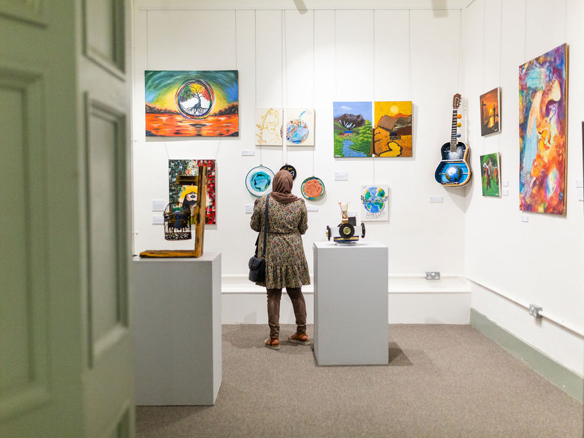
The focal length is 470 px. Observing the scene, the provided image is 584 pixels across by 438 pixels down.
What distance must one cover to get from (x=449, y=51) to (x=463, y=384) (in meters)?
3.87

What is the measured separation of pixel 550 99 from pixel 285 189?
7.60 ft

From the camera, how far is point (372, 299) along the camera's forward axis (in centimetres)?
407

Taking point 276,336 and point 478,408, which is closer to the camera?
point 478,408

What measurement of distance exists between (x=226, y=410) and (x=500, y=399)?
6.39ft

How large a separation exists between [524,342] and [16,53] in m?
4.44

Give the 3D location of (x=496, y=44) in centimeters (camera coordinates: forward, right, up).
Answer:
(480, 207, 178)

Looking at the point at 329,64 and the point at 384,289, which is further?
the point at 329,64

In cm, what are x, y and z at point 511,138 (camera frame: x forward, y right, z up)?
(450, 209, 76)

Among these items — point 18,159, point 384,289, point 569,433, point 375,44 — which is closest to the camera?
point 18,159

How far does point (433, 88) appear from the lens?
5645 millimetres

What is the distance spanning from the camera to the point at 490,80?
16.2ft

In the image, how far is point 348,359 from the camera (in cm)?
408

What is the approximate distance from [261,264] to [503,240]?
2422 millimetres

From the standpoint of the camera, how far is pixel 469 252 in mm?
5594

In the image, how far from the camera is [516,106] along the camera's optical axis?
4.37 meters

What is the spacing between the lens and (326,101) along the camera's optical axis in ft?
18.5

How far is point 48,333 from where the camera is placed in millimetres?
962

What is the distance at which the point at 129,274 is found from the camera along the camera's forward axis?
1.27 metres

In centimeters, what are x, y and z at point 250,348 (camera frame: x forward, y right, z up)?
(458, -41, -126)

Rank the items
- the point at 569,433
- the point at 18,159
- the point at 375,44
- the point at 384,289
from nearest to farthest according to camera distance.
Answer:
the point at 18,159
the point at 569,433
the point at 384,289
the point at 375,44

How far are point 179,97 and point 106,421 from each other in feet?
16.2
